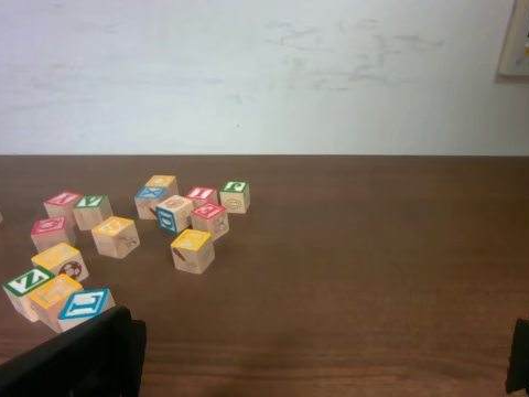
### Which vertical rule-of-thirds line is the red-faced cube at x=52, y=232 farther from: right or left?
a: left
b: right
b

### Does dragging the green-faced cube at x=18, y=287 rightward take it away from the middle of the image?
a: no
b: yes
a

